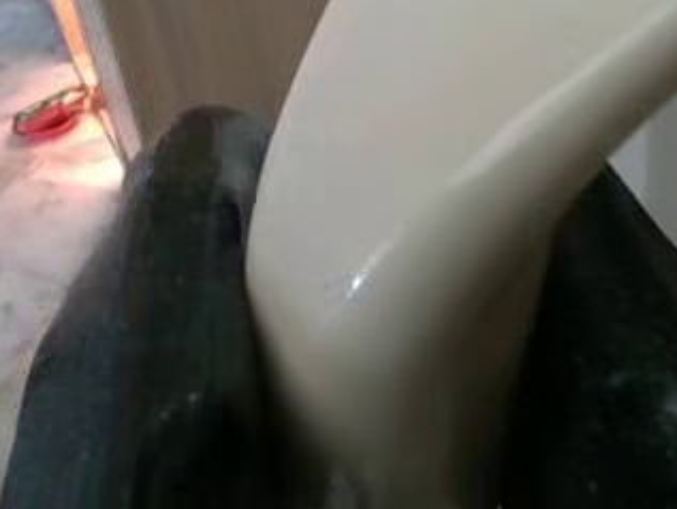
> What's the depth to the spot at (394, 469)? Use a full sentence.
The spot at (394, 469) sits 0.065 meters from the camera.
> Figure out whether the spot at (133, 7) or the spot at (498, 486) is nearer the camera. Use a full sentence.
Depth-wise, of the spot at (498, 486) and the spot at (133, 7), the nearer is the spot at (498, 486).
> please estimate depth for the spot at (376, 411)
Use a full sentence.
The estimated depth of the spot at (376, 411) from the camera is 0.061 meters.
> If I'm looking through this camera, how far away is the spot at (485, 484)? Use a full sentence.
From where the picture was taken, the spot at (485, 484) is about 0.071 meters away.
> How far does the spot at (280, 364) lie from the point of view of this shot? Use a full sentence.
The spot at (280, 364) is at a depth of 0.062 meters.
